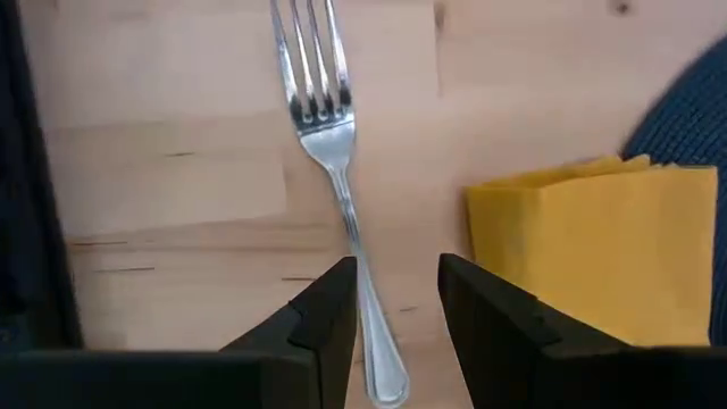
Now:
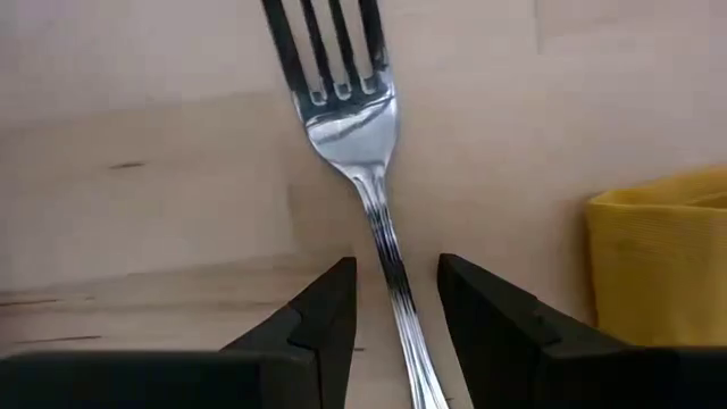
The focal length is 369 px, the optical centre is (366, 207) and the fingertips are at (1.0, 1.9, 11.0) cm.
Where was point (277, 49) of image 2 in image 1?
[281, 84]
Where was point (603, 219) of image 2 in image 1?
[480, 197]
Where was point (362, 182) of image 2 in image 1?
[334, 172]
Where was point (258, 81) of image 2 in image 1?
[266, 104]
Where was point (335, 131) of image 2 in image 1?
[318, 139]
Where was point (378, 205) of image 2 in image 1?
[343, 187]
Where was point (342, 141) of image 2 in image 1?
[322, 146]
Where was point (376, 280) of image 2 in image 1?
[336, 231]
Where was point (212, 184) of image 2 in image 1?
[235, 168]
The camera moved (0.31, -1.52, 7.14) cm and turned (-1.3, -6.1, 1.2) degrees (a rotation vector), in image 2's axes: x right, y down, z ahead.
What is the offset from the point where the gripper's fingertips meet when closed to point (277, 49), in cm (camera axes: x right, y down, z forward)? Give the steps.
In image 1: (281, 84)
Lens distortion: small
Corrected for the turn = (281, 84) rotated by (1.3, 6.1, -1.2) degrees = (318, 78)
Parallax in x = 318 - 277 = 41 px
Pixels from centre = 318 - 366 = -48 px
Depth = (focal length * move right - pixels from centre * move ahead) / parallax = (369 * 0.31 - (-48) * 7.14) / 41 = (114.39 - (-342.72)) / 41 = 457.11 / 41 = 11.1 cm
Right of the camera = (x - centre x) * depth / focal length = (277 - 366) * 11.1 / 369 = -2.7 cm
Down from the camera = (y - centre y) * depth / focal length = (49 - 207) * 11.1 / 369 = -4.8 cm
From the fingertips = (right, down, depth) - fingertips = (-2.7, -4.8, 11.1) - (1.0, 1.9, 11.0) = (-3.7, -6.7, 0.1) cm
Between the fingers? no
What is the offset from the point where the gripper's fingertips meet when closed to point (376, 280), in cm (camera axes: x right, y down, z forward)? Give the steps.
In image 1: (336, 231)
Lens distortion: small
Corrected for the turn = (336, 231) rotated by (1.3, 6.1, -1.2) degrees = (376, 223)
Parallax in y = 223 - 280 = -57 px
Pixels from centre = 223 - 207 = 16 px
Depth = (focal length * move down - pixels from centre * move ahead) / parallax = (369 * (-1.52) - 16 * 7.14) / (-57) = (-560.88 - 114.24) / (-57) = -675.12 / (-57) = 11.8 cm
Right of the camera = (x - centre x) * depth / focal length = (376 - 366) * 11.8 / 369 = 0.3 cm
Down from the camera = (y - centre y) * depth / focal length = (280 - 207) * 11.8 / 369 = 2.3 cm
From the fingertips = (right, down, depth) - fingertips = (0.3, 2.3, 11.8) - (1.0, 1.9, 11.0) = (-0.7, 0.4, 0.8) cm
Between the fingers? maybe
